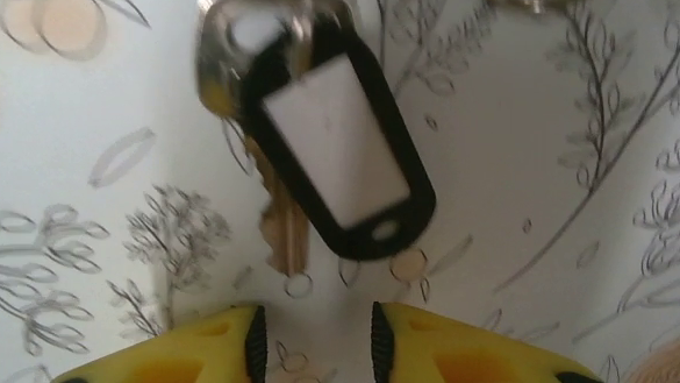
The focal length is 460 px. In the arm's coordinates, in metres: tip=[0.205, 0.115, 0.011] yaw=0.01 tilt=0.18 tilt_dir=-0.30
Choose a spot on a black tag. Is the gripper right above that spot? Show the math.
Black tag: at (341, 153)
Where the gripper would land: (317, 315)
Offset right in the picture ≈ 0.004 m
Offset up in the picture ≈ 0.039 m
Picture right, in the arm's axes = (cos(yaw), sin(yaw)) = (cos(0.01), sin(0.01)) = (1.000, 0.010)
Picture up, in the arm's axes = (-sin(yaw), cos(yaw)) = (-0.010, 1.000)
Move = offset right * picture right + offset up * picture up = 0.004 * (1.000, 0.010) + 0.039 * (-0.010, 1.000) = (0.004, 0.039) m
Goal = tip + move = (0.205, 0.115) + (0.004, 0.039) = (0.209, 0.154) m
Distance to move = sqrt(0.004^2 + 0.039^2) = 0.039 m
Lined up (within 0.02 m)? 0.039 >= 0.02, so no
